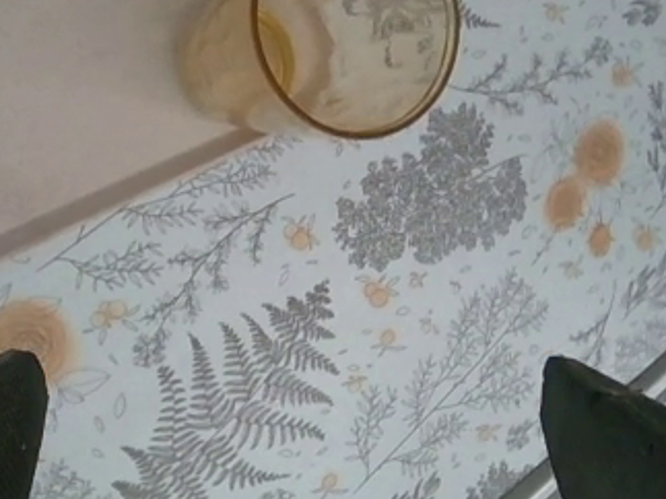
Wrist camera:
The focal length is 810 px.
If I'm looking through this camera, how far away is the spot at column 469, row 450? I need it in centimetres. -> approximately 50.3 cm
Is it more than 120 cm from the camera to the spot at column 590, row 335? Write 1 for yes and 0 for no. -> 0
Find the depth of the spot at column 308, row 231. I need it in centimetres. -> approximately 44.3 cm
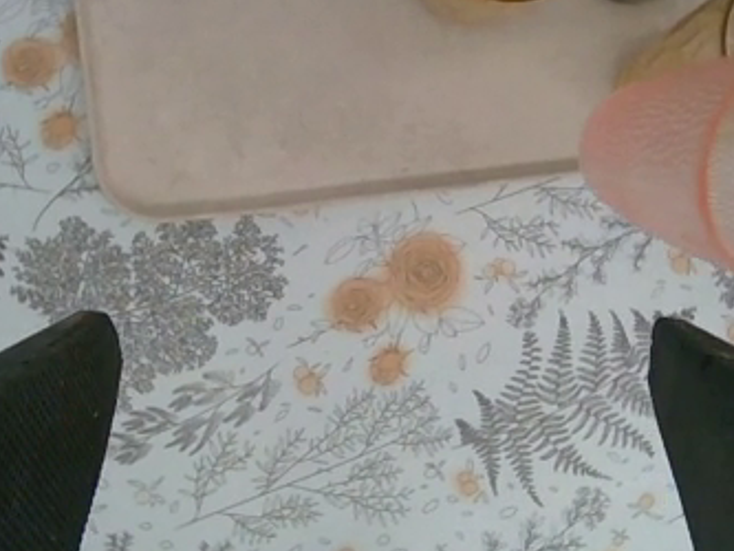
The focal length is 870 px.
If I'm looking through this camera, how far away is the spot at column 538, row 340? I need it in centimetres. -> approximately 50.0 cm
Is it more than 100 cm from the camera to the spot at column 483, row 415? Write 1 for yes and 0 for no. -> 0
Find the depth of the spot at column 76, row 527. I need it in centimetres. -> approximately 13.3 cm
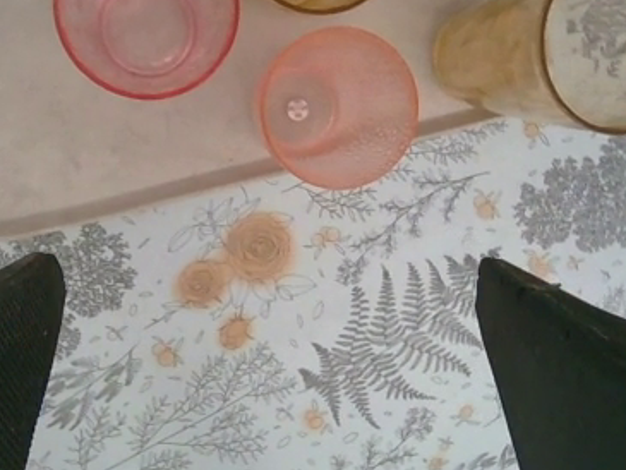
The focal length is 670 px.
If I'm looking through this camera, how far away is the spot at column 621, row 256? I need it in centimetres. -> approximately 48.8 cm
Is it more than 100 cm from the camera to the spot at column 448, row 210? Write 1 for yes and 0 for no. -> 0
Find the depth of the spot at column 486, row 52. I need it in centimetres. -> approximately 34.1 cm
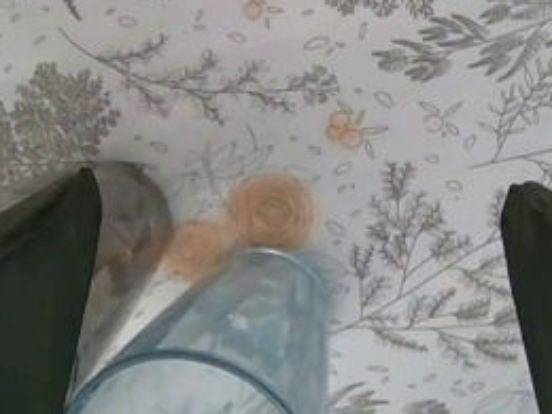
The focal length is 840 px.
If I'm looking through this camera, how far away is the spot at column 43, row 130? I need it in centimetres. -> approximately 39.7 cm
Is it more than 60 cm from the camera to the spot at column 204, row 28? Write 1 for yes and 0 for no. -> 0
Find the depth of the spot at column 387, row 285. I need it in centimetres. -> approximately 38.8 cm
